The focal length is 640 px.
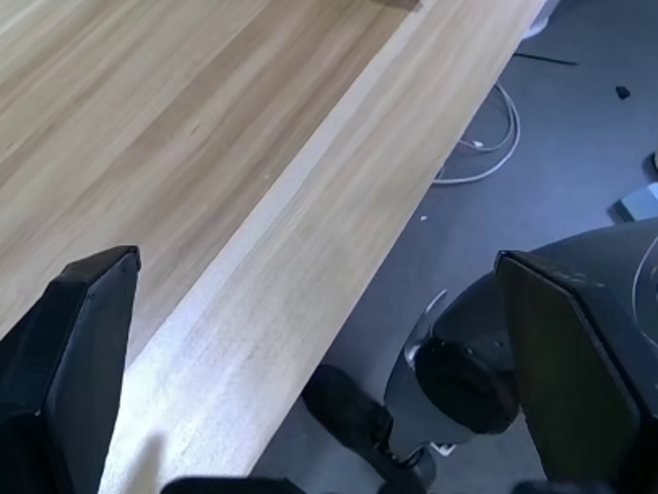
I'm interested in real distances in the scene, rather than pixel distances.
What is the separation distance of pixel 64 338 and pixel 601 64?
4.274ft

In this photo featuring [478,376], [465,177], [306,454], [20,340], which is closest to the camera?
[20,340]

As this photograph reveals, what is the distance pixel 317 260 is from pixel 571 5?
48.66 inches

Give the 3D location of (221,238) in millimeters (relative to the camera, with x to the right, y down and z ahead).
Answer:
(-41, -4, 236)

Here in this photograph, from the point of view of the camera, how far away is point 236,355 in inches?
8.54

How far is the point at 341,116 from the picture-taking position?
10.79 inches

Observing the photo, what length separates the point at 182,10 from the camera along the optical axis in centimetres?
28.4

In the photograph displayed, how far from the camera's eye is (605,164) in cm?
111.0

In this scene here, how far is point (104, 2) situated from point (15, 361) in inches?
9.40

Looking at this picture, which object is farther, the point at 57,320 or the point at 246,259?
the point at 246,259

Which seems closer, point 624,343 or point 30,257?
point 624,343

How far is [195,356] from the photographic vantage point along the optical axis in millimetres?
214

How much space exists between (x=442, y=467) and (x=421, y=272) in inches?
10.71

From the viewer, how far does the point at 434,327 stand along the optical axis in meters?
0.502

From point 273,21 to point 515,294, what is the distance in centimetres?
21.4

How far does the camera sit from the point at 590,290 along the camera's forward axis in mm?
103

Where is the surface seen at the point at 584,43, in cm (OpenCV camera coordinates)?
(47.8, -38.6, 123.6)

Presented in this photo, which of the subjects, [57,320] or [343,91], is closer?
[57,320]

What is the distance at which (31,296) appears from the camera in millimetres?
211

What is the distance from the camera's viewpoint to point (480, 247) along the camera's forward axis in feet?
3.227

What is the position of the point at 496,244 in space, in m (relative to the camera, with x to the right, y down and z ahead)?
(0.251, -0.005, 0.992)

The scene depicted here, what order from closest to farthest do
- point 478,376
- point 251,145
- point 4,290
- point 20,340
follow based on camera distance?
point 20,340, point 4,290, point 251,145, point 478,376

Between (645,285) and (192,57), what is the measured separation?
0.795ft
